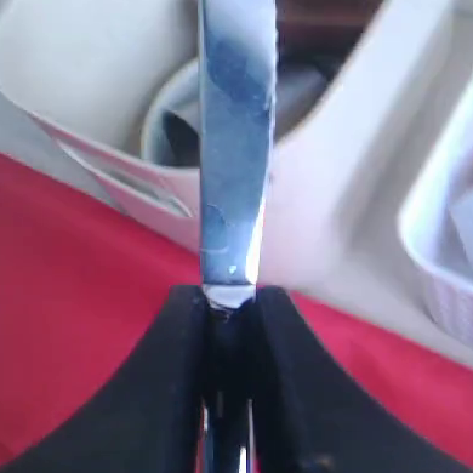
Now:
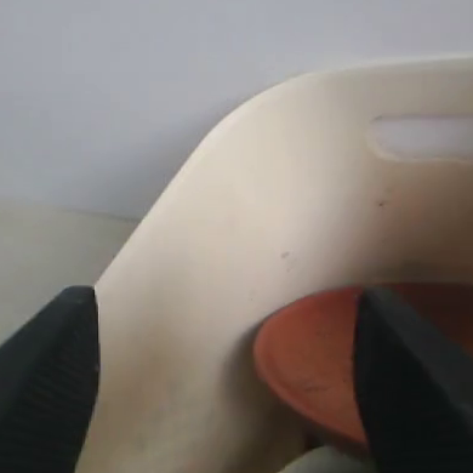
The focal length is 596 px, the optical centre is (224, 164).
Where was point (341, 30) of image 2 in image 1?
out of view
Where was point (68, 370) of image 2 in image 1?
on the gripper
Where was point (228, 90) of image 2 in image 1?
out of view
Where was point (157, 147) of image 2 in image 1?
out of view
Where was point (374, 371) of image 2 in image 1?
on the gripper
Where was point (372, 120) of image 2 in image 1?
out of view
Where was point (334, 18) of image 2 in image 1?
out of view
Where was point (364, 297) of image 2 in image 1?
on the gripper
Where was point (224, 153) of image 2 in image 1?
out of view
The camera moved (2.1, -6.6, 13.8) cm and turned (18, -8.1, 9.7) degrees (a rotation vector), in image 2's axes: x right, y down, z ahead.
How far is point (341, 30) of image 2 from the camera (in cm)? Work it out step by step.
Same point in image 1: out of view, so can't triangulate
Estimated depth ~ 23.0 cm
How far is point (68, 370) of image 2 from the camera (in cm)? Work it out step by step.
Same point in image 1: it moves with the camera, so can't triangulate
Estimated depth ~ 9.8 cm
